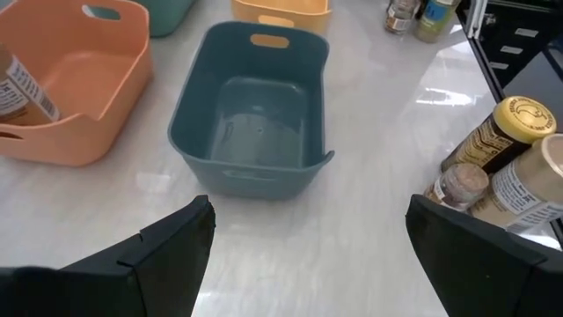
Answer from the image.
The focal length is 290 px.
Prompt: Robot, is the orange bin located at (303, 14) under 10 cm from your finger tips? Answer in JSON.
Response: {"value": false}

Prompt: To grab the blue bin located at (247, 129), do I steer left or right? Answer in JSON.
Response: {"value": "left"}

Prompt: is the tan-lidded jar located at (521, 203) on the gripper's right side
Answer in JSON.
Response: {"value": true}

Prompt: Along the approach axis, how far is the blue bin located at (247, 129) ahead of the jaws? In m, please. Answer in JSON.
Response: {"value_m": 0.242}

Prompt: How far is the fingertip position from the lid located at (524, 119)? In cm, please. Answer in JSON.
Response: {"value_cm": 25.4}

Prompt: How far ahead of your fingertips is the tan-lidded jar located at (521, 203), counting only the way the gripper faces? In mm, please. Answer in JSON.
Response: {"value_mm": 124}

